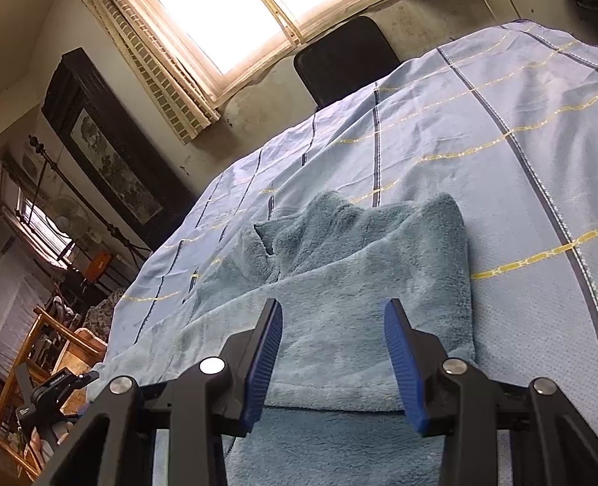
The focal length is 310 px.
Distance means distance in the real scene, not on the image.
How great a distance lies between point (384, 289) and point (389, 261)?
0.072 feet

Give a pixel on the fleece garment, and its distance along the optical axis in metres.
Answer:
(336, 284), 0.244 metres

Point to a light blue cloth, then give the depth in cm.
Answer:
(563,163), 18.3 cm

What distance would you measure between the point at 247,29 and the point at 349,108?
1.061 m

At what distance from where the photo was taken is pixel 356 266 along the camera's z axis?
24.0cm

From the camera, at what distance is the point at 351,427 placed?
0.161 metres

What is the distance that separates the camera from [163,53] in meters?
1.214

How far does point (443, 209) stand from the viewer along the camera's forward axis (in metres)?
0.200

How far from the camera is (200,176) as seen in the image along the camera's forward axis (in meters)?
1.834

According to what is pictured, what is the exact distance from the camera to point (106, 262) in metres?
2.509

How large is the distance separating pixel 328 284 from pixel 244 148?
1.532 meters

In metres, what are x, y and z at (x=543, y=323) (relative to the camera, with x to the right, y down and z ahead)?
(0.138, 0.049, 0.134)

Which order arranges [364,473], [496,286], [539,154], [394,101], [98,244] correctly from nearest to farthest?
[364,473] → [496,286] → [539,154] → [394,101] → [98,244]

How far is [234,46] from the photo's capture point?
133.3 cm

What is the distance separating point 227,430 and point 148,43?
1.656m

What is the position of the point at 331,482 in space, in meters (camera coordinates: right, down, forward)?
(0.014, 0.139, 0.140)

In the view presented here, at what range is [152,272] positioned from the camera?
61.4 centimetres

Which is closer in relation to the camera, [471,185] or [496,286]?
[496,286]

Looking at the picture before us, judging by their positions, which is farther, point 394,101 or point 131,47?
point 131,47
